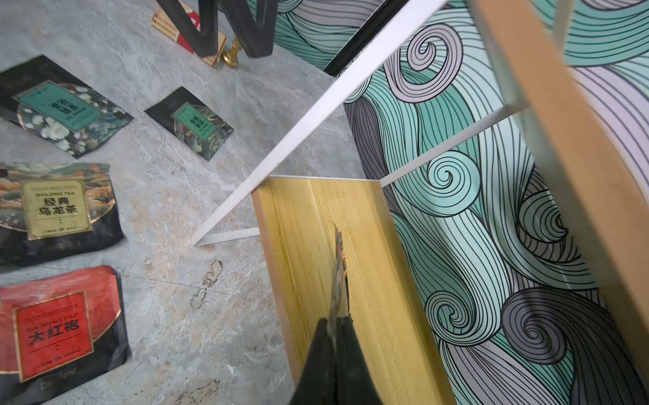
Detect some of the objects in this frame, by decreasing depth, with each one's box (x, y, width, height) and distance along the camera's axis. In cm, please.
1. small brass object: [221, 37, 22, 31]; 39.8 cm
2. red and beige box: [151, 2, 75, 65]; 32.9 cm
3. black oolong tea packet: [145, 87, 89, 73]; 31.7 cm
4. wooden shelf: [253, 177, 202, 228]; 19.4 cm

